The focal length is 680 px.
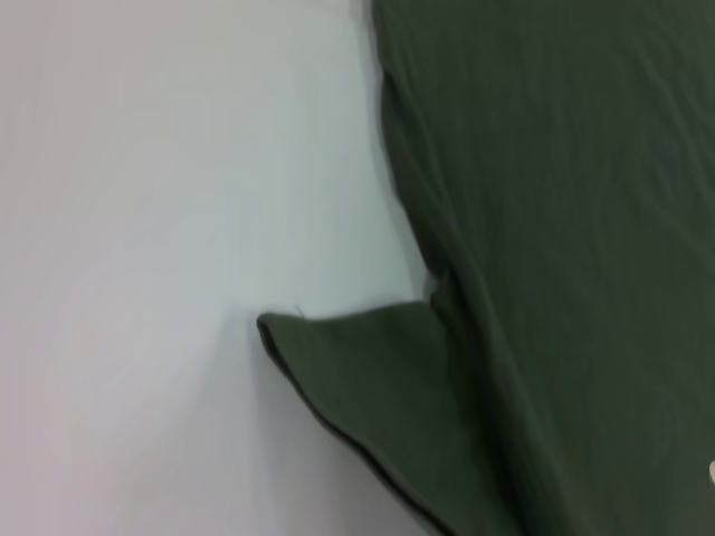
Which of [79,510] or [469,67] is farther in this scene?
[469,67]

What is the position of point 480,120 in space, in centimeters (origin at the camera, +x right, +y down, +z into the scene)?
(7.1, -8.3, 37.4)

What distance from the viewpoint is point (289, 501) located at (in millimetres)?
234

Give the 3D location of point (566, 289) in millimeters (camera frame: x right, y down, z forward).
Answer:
(109, 9, 342)

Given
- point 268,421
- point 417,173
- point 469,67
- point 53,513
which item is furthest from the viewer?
point 469,67

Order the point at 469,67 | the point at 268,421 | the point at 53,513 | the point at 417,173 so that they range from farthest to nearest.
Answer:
the point at 469,67 > the point at 417,173 > the point at 268,421 > the point at 53,513

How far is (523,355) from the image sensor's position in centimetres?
30.5

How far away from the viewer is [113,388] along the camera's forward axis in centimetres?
22.3

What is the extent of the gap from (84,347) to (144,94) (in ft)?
0.368

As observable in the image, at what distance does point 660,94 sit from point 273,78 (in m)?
0.300

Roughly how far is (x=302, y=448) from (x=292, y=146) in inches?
5.27

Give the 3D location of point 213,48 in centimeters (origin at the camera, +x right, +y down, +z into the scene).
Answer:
(-6.1, -10.1, 30.8)

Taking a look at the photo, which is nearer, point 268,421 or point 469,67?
point 268,421

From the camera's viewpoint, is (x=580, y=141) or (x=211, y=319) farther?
(x=580, y=141)

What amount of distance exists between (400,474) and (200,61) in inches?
7.63

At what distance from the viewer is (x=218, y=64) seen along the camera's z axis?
0.306 metres

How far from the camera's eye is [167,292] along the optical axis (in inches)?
9.70

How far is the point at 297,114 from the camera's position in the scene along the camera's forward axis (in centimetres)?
31.5

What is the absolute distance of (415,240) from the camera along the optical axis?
314mm

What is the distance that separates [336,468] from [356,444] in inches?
0.48

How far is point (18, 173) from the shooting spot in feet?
0.786

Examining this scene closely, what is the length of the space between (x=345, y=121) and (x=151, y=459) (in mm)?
182

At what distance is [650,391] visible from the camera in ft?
1.103
